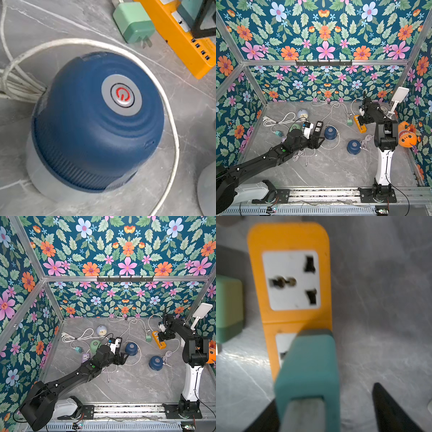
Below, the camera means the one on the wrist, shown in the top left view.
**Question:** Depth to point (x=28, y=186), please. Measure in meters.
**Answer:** 0.253

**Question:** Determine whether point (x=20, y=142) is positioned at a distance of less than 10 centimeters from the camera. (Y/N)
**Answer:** N

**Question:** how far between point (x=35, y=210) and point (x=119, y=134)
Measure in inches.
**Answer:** 4.5

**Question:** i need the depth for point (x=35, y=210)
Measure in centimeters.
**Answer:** 24.6

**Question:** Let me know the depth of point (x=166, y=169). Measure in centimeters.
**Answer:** 31.7

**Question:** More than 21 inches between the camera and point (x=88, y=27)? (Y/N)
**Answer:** N

